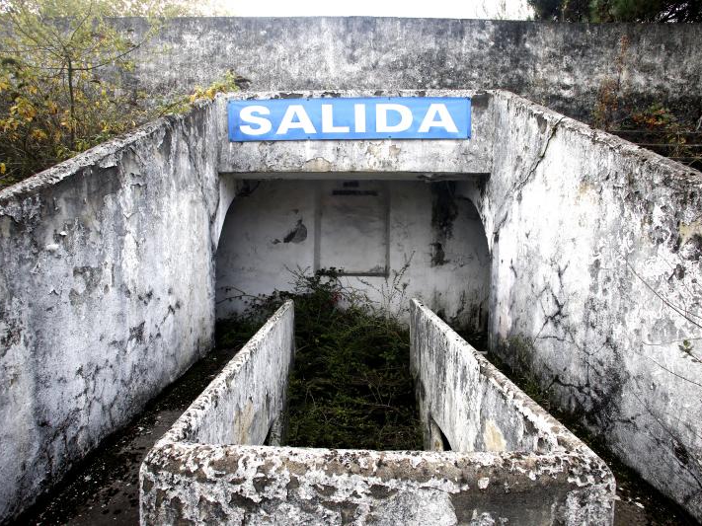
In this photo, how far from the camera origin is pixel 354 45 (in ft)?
23.3

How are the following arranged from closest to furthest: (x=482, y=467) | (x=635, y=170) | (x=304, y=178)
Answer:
(x=482, y=467)
(x=635, y=170)
(x=304, y=178)

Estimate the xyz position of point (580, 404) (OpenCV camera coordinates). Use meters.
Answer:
(1.63, 1.01, 3.77)

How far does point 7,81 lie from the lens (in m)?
4.38

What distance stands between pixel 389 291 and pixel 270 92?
130 inches

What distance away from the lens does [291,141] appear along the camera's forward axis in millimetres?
5728

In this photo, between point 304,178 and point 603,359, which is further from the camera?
point 304,178

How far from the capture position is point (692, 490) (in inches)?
108

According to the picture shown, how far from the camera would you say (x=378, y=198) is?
7.59m

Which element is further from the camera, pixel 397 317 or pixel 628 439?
pixel 397 317

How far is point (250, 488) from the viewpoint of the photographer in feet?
5.93

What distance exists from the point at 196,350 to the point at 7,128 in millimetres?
2537

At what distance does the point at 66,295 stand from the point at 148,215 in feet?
3.79

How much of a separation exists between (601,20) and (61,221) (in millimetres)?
8759

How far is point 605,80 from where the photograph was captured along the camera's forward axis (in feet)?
22.6

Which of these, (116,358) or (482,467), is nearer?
(482,467)

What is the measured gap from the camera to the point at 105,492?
3.02 metres

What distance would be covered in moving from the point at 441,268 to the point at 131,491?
5.40 metres

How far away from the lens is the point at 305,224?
24.8 feet

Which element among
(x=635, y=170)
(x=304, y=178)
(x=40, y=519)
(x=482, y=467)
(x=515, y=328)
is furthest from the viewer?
(x=304, y=178)

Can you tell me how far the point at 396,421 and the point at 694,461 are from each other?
112 inches

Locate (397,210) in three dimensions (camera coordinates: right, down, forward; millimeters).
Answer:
(664, -749, 7561)

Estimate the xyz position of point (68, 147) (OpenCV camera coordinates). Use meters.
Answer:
(-2.25, -0.92, 4.22)
